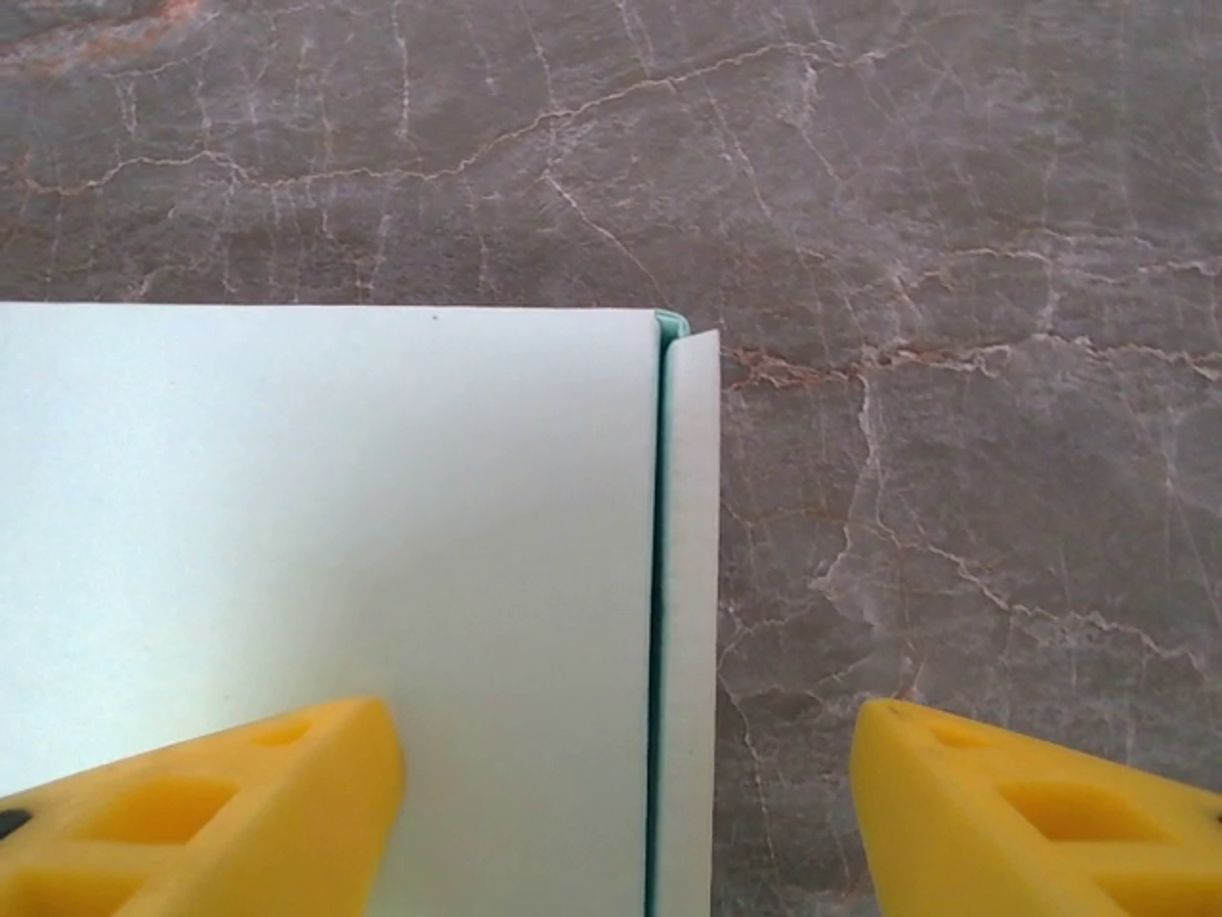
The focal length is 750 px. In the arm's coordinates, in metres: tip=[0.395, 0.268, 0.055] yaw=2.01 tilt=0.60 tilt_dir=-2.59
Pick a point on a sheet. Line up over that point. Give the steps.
Sheet: at (325, 516)
Where the gripper would land: (622, 731)
Offset right in the picture ≈ -0.039 m
Offset up in the picture ≈ 0.027 m
Picture right, in the arm's axes = (cos(yaw), sin(yaw)) = (cos(2.01), sin(2.01)) = (-0.425, 0.905)
Picture up, in the arm's axes = (-sin(yaw), cos(yaw)) = (-0.905, -0.425)
Move = offset right × picture right + offset up × picture up = -0.039 × (-0.425, 0.905) + 0.027 × (-0.905, -0.425) = (-0.008, -0.047) m
Goal = tip + move = (0.395, 0.268) + (-0.008, -0.047) = (0.387, 0.221) m
Distance to move = √((-0.008)² + (-0.047)²) = 0.048 m
Lined up to begin with (within 0.02 m)? 0.048 ≥ 0.02, so no
